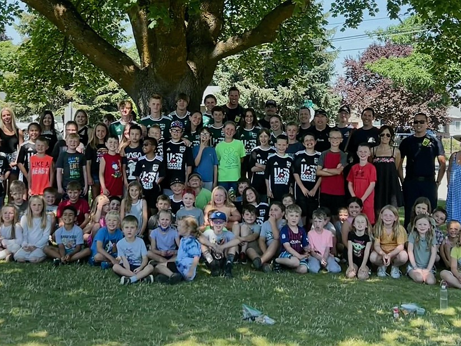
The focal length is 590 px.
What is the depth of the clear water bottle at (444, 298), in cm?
601.2
